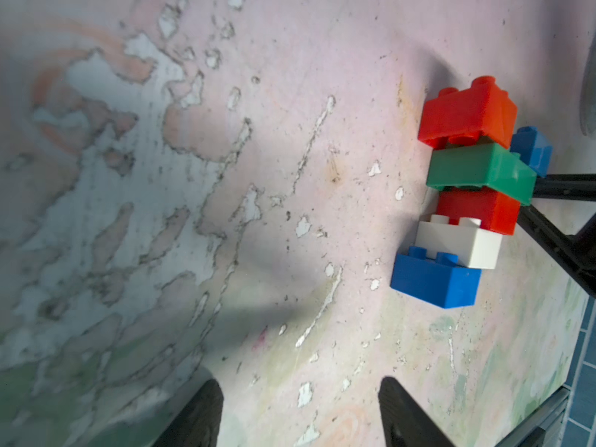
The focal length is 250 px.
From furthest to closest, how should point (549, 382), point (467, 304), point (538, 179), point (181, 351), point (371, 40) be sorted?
1. point (549, 382)
2. point (538, 179)
3. point (467, 304)
4. point (371, 40)
5. point (181, 351)

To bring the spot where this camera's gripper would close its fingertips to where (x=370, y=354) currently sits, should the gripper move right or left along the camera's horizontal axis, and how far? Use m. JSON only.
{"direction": "right", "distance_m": 0.041}

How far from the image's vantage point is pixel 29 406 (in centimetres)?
6.5

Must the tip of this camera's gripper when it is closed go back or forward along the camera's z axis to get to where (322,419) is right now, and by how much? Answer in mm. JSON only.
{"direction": "forward", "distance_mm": 34}

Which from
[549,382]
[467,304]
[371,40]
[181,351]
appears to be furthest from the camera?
[549,382]

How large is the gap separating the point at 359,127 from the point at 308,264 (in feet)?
0.202

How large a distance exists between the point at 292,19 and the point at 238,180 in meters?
0.057

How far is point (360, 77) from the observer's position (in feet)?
0.366

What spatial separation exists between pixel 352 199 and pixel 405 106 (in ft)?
0.178

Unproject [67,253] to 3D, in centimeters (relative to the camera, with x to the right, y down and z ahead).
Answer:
(-6.2, 0.7, 6.7)

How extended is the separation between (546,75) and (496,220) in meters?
0.172

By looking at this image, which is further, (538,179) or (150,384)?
(538,179)

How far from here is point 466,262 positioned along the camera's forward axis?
5.03 inches

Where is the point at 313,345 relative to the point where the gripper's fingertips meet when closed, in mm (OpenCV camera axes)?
(6, -2, 24)

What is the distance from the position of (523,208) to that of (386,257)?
106 mm

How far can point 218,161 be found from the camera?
8.5cm

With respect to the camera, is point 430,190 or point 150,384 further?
point 430,190

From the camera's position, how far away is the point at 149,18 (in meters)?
0.072

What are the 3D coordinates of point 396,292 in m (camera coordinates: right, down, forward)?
(0.058, 0.039, 0.145)

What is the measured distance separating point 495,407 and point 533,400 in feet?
0.616

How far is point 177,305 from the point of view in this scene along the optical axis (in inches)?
3.26

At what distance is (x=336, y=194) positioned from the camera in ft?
0.370

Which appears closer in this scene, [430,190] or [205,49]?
[205,49]

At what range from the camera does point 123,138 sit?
0.071m

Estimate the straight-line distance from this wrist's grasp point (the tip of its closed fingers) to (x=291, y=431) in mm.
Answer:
44

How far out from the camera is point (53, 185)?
0.212 feet

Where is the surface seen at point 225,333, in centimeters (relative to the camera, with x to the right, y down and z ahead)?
(-2.7, 3.9, 9.2)
